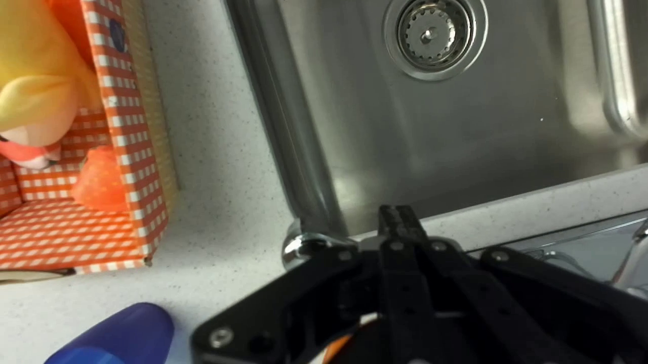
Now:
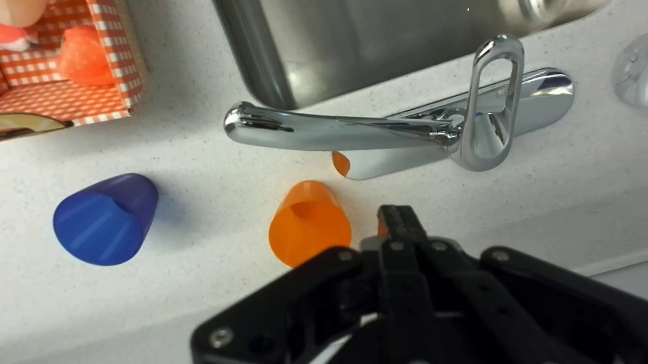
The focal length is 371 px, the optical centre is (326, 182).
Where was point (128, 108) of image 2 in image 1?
[145, 257]
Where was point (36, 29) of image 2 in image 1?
[60, 143]
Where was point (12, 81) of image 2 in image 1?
[27, 195]
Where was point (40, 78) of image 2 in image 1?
[58, 193]
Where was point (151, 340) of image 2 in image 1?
out of view
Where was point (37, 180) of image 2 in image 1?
[37, 304]
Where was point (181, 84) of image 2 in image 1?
[215, 204]
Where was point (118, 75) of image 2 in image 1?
[137, 217]
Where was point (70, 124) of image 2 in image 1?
[71, 272]
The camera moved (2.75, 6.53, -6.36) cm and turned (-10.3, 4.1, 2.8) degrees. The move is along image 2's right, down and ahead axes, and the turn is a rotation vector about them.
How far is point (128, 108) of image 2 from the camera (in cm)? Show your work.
Match in image 1: (145, 257)
Lens distortion: small
With the camera's turn undone = (145, 257) rotated by (10.3, -4.1, -2.8) degrees = (118, 200)
Shift in y = 200 − 108 = 92 px
Pixels from centre = 200 − 182 = 18 px
Depth = (focal length × move down − pixels from centre × move ahead) ÷ shift = (371 × 6.53 − 18 × (-6.36)) ÷ 92 = (2422.63 − (-114.48)) ÷ 92 = 2537.11 ÷ 92 = 27.6 cm
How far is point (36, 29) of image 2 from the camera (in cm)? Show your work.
Match in image 1: (60, 143)
Lens distortion: small
With the camera's turn undone = (60, 143) rotated by (10.3, -4.1, -2.8) degrees = (4, 84)
Shift in y = 84 − 29 = 55 px
Pixels from centre = 84 − 182 = -98 px
Depth = (focal length × move down − pixels from centre × move ahead) ÷ shift = (371 × 6.53 − (-98) × (-6.36)) ÷ 55 = (2422.63 − 623.28) ÷ 55 = 1799.35 ÷ 55 = 32.7 cm
